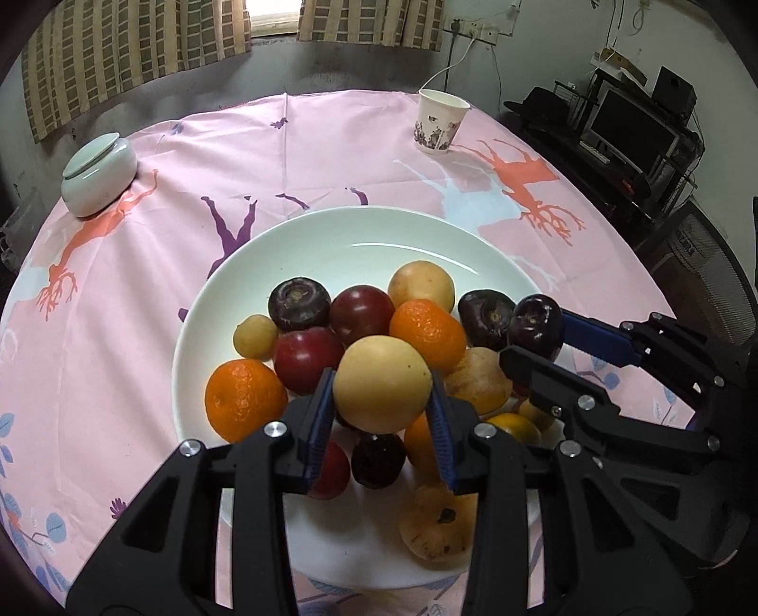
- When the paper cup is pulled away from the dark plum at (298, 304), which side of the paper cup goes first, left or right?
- Right.
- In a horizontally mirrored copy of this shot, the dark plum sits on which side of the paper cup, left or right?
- Right.
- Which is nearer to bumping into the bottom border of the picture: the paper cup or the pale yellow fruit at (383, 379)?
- The pale yellow fruit.
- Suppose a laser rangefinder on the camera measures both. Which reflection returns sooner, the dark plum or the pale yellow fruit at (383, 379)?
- The pale yellow fruit.
